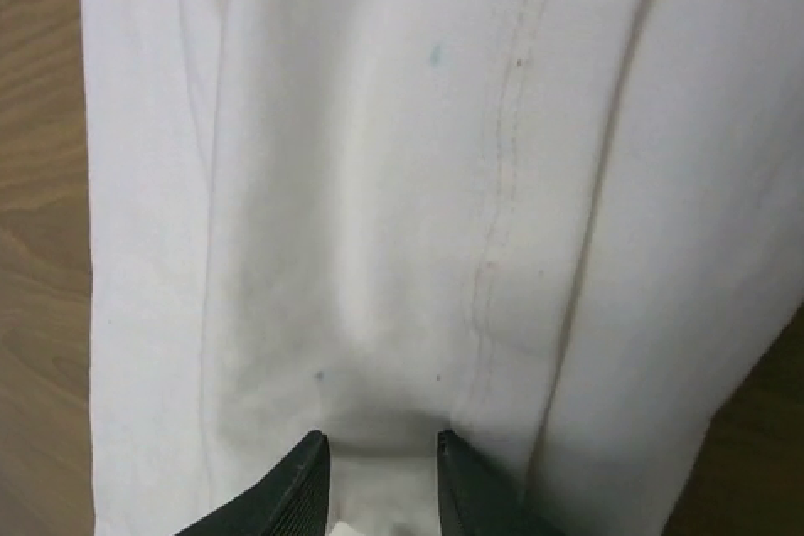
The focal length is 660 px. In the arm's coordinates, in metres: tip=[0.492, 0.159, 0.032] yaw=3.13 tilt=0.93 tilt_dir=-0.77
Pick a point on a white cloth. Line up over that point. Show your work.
White cloth: at (513, 198)
Spot straight below the gripper: (385, 442)
Gap right in the picture ≈ 0.029 m
Gap up in the picture ≈ 0.054 m
Picture right, in the arm's axes = (cos(yaw), sin(yaw)) = (cos(3.13), sin(3.13)) = (-1.000, 0.012)
Picture up, in the arm's axes = (-sin(yaw), cos(yaw)) = (-0.012, -1.000)
Move = gap right × picture right + gap up × picture up = 0.029 × (-1.000, 0.012) + 0.054 × (-0.012, -1.000) = (-0.030, -0.054) m
New position = tip + move = (0.492, 0.159) + (-0.030, -0.054) = (0.462, 0.105) m
Distance to move = √((-0.030)² + (-0.054)²) = 0.062 m
Already lined up (within 0.02 m)? 0.062 ≥ 0.02, so no
